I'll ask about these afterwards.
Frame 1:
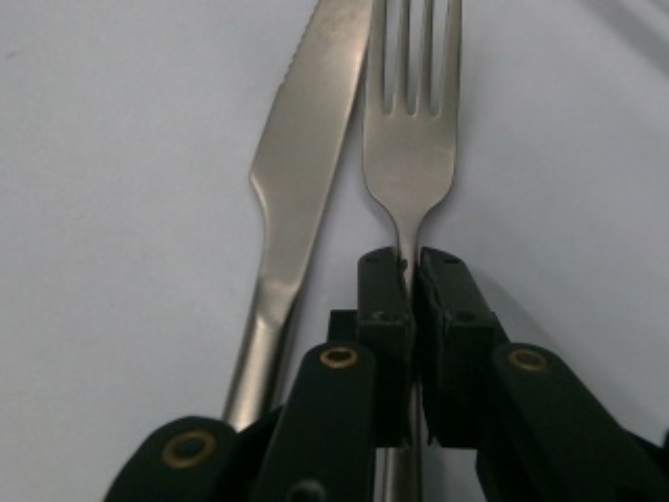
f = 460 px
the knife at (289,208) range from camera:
11.5 centimeters
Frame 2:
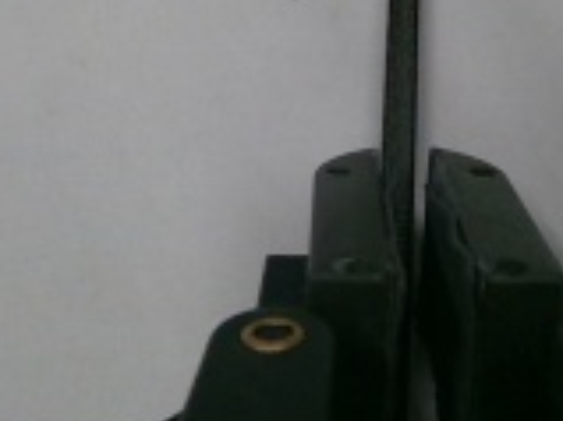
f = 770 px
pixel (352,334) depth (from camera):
7.4 centimeters
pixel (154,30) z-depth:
12.9 centimeters
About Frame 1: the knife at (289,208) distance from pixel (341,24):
4.7 centimeters
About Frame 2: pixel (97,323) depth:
11.5 centimeters
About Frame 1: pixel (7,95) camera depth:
12.7 centimeters
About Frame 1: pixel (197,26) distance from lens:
12.8 centimeters
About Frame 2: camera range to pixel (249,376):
6.4 centimeters
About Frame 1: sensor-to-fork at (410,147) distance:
9.4 centimeters
